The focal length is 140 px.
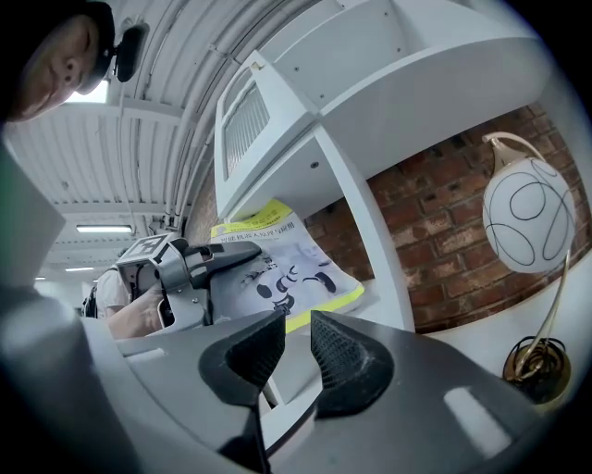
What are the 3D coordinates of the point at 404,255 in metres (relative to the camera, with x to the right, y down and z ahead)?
(0.295, 0.040, 0.324)

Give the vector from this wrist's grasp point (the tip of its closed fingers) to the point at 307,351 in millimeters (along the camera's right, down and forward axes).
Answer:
(39, 255, 221)

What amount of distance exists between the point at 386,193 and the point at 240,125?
431 millimetres

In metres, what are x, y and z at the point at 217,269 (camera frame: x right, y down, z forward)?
(-0.100, 0.038, 0.163)

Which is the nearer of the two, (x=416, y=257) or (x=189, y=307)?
(x=189, y=307)

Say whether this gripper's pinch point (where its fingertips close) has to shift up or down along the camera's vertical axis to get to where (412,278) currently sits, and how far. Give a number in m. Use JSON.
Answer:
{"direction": "down", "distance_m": 0.050}

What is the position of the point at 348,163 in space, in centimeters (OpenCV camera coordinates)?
(6.6, -9.6, 15.7)

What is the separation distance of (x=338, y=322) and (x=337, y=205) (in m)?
0.42

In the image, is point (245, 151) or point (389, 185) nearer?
point (245, 151)

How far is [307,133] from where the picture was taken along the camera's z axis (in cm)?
16.1

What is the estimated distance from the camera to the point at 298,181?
0.805 feet

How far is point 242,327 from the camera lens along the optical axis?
7.1cm

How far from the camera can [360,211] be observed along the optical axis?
125 millimetres

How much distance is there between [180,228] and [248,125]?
3.18 m

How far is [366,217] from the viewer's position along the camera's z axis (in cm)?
12.1

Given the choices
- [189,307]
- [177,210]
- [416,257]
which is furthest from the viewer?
[177,210]

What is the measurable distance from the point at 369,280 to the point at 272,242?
0.25 m

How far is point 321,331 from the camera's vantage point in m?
0.09

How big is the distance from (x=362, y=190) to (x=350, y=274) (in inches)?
13.30

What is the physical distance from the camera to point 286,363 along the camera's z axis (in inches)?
10.68

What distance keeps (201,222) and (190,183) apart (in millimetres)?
545

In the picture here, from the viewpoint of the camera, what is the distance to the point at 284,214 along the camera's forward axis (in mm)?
274

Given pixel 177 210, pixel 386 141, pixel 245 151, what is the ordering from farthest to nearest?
pixel 177 210 → pixel 245 151 → pixel 386 141

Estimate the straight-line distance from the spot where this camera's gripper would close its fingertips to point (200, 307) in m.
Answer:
0.08

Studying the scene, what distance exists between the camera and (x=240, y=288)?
17.1 cm

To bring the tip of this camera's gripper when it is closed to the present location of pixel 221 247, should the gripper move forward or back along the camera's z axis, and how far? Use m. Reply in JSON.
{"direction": "forward", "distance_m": 0.066}

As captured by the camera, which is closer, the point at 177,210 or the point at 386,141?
the point at 386,141
